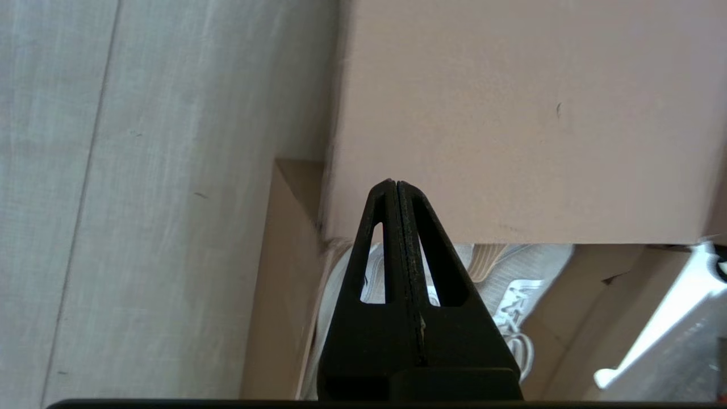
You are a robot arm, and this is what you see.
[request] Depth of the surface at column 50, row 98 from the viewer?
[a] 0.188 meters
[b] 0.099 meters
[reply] [a] 0.188 meters
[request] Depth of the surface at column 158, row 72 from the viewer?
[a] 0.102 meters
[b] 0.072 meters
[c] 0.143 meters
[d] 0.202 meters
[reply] [d] 0.202 meters
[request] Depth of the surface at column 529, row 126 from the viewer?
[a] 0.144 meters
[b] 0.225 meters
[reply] [b] 0.225 meters
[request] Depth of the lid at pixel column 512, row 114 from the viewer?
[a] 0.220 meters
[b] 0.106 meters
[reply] [a] 0.220 meters
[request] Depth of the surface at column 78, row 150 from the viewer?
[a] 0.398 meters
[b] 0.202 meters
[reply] [b] 0.202 meters
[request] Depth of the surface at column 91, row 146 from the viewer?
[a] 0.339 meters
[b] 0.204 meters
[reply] [b] 0.204 meters
